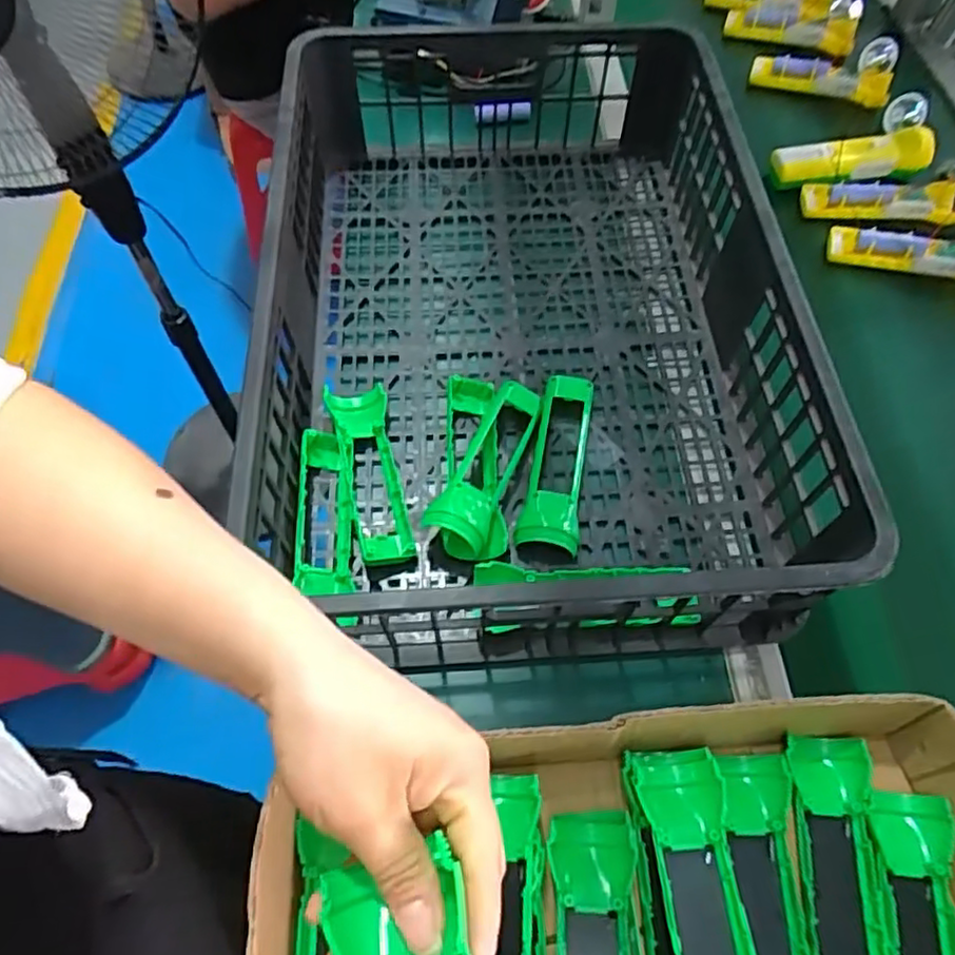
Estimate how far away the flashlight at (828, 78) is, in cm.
81.0
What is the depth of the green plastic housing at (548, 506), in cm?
56.4
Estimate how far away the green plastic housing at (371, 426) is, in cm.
56.2
